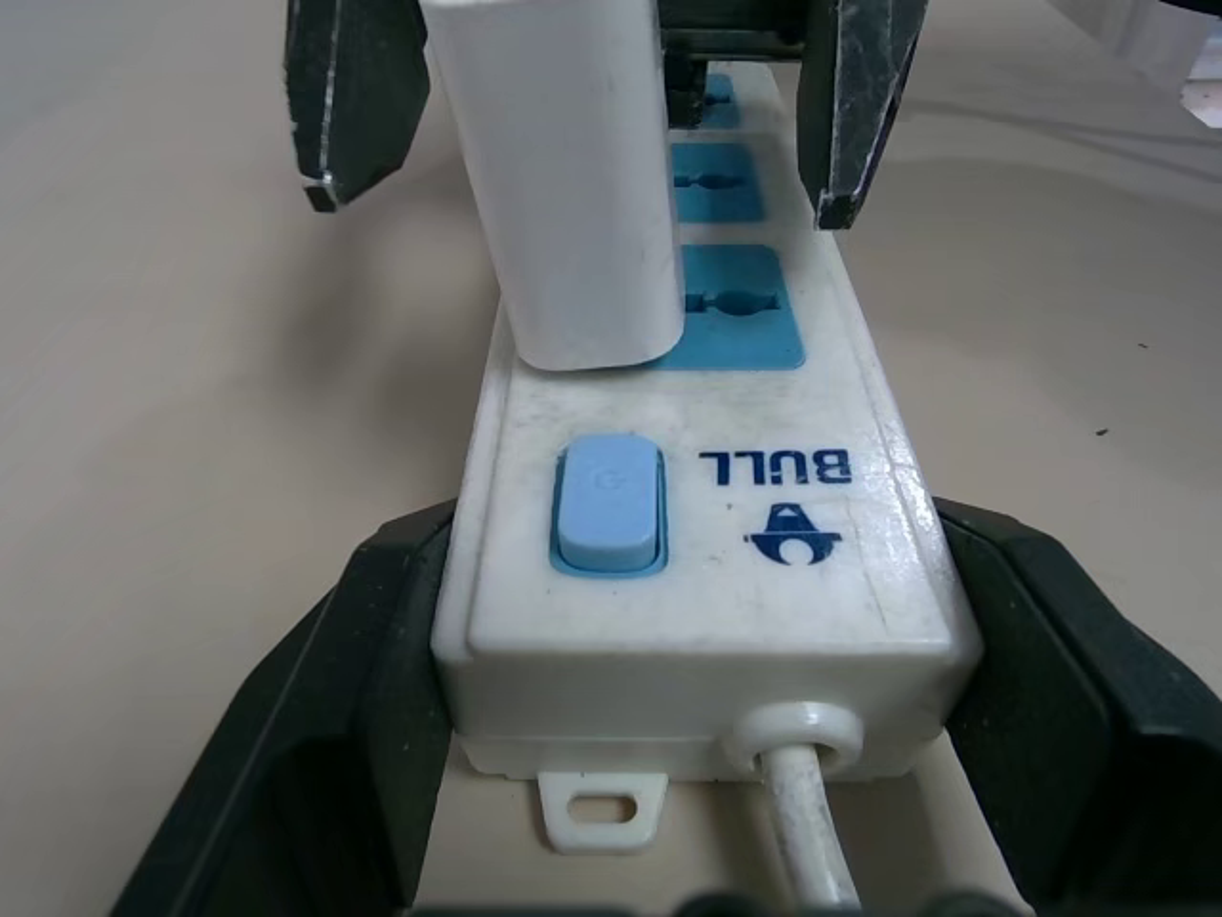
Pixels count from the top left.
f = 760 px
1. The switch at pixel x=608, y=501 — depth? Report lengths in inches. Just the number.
3.3
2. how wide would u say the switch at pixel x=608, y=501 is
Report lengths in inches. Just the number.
0.4
